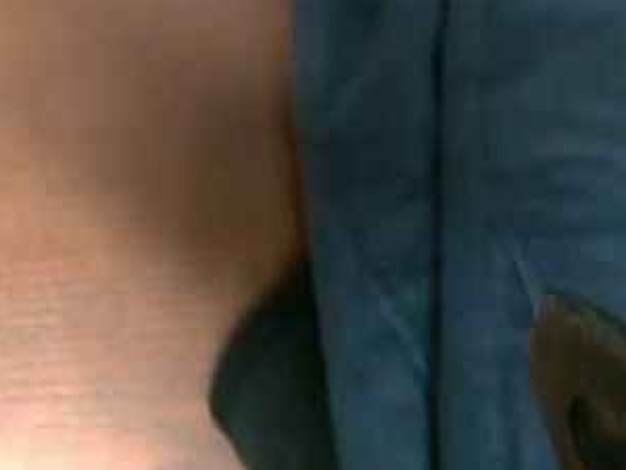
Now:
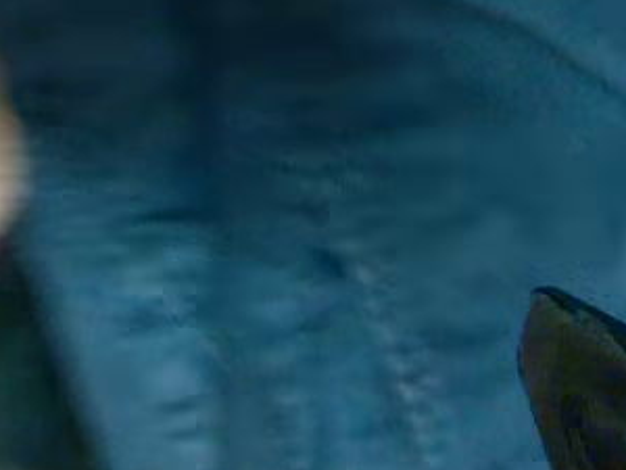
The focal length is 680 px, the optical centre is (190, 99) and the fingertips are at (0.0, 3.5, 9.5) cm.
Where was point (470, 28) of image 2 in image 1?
out of view
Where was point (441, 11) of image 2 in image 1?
[607, 170]
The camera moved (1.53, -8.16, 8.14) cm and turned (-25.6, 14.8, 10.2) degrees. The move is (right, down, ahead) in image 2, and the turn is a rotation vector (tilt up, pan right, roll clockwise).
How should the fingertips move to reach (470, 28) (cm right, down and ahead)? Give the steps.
Match in image 1: out of view, so can't triangulate
Depth ≈ 17.4 cm
Right of the camera = (x − centre x) × depth ÷ focal length = (470 − 190) × 17.4 ÷ 680 = 7.2 cm
Down from the camera = (y − centre y) × depth ÷ focal length = (28 − 99) × 17.4 ÷ 680 = -1.8 cm
Offset = (right, down, depth) − fingertips = (7.2, -1.8, 17.4) − (0.0, 3.5, 9.5) = (7.2, -5.3, 7.9) cm
Would closing now pinch that exact spot? no
